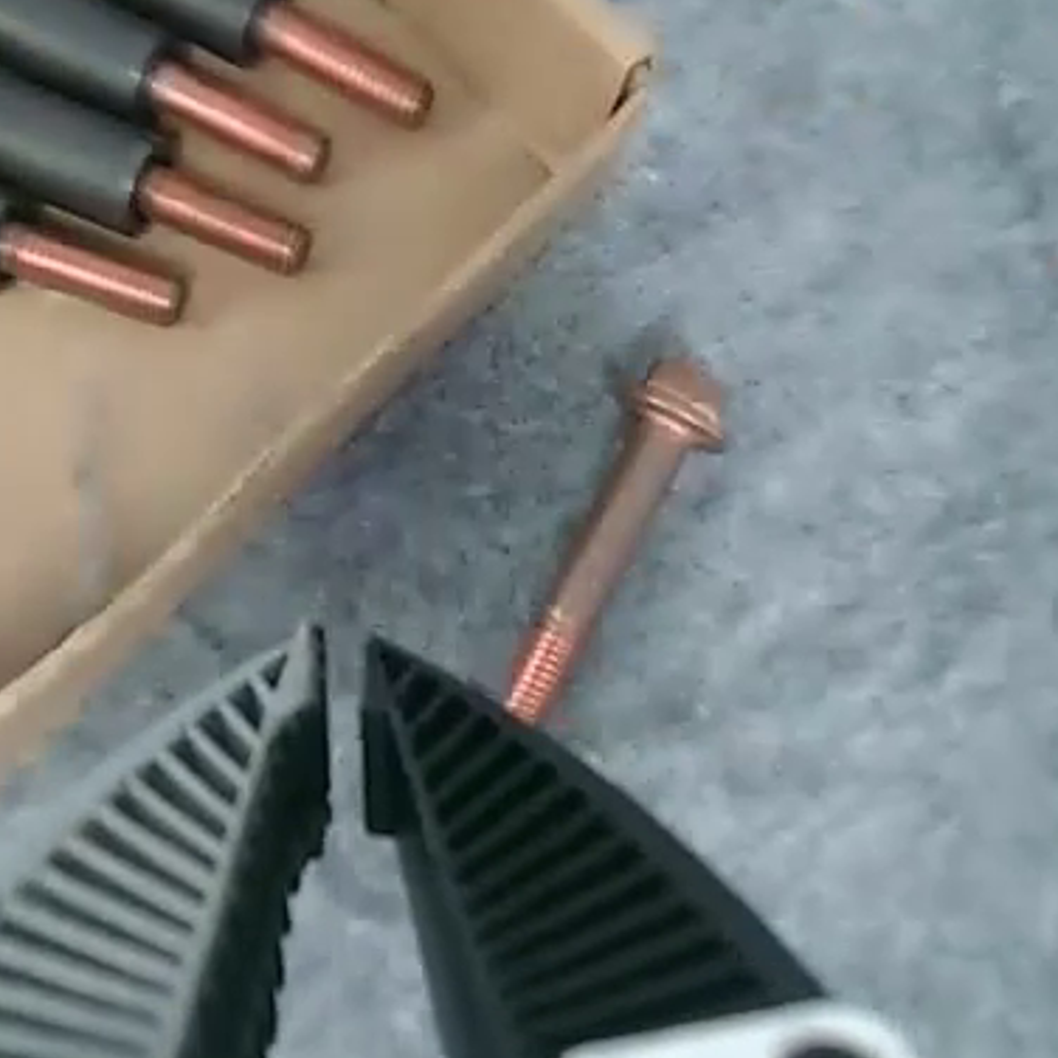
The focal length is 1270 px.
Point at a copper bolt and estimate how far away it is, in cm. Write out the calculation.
Position in the image: (288, 35)
Endpoints: (261, 17), (429, 107)
Size in pixels = √((429 − 261)² + (107 − 17)²) = 191 px
Actual size ≈ 3.3 cm
Distance = focal length × actual size / size in pixels = 1270 × 3.3 / 191 = 21.9 cm
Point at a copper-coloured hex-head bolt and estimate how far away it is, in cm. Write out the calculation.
Position in the image: (676, 400)
Endpoints: (551, 707), (700, 367)
Size in pixels = √((700 − 551)² + (707 − 367)²) = 371 px
Actual size ≈ 6.2 cm
Distance = focal length × actual size / size in pixels = 1270 × 6.2 / 371 = 21.2 cm
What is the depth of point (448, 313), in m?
0.201
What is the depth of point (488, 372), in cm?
22.2
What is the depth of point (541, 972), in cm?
8.9
